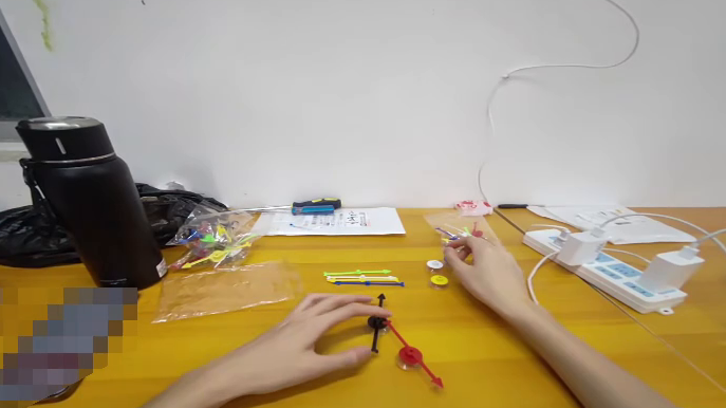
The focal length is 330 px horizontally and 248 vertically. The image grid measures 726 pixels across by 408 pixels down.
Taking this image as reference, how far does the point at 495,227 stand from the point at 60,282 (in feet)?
2.337

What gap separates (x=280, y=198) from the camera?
0.702 meters

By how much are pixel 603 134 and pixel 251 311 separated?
2.464 ft

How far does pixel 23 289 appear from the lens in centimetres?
40.9

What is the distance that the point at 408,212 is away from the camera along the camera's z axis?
2.273ft

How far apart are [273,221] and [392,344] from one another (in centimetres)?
38.1

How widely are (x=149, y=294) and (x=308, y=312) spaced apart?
0.227 meters

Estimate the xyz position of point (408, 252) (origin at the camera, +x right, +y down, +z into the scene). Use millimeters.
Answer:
(74, 107, 549)

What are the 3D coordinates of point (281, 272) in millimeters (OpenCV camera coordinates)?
(-117, 130, 472)

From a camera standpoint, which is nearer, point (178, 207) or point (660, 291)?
point (660, 291)

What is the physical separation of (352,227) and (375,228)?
4.4 cm

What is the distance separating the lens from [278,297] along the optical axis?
413mm

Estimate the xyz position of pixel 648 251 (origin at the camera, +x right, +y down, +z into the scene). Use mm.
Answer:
(495, 110, 589)

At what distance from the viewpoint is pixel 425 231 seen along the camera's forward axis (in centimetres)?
61.4

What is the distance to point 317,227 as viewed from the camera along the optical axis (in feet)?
2.019

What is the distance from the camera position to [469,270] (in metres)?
0.418

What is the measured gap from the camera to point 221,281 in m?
0.444

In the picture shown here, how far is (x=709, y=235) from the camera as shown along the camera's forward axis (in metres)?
0.408

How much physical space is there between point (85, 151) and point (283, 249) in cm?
30.6
